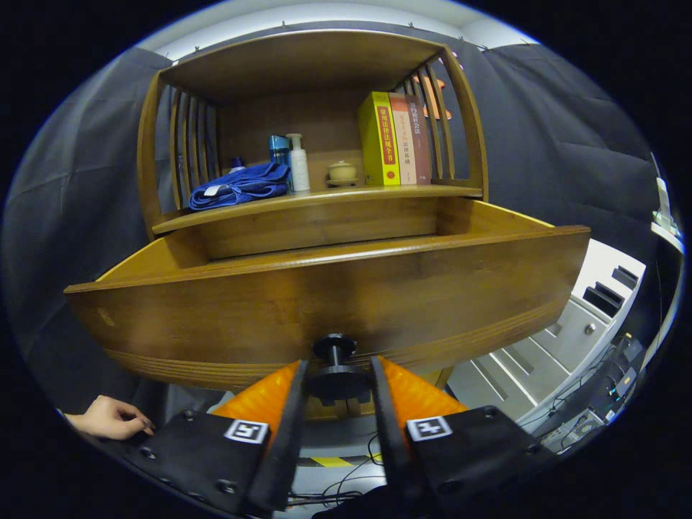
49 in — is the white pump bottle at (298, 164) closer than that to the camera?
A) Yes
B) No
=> A
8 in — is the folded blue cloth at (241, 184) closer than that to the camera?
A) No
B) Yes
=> A
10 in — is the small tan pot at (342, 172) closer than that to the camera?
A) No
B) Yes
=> A
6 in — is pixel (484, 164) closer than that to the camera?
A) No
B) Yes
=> A
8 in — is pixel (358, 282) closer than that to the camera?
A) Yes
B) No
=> A
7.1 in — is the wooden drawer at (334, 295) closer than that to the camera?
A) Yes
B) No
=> A
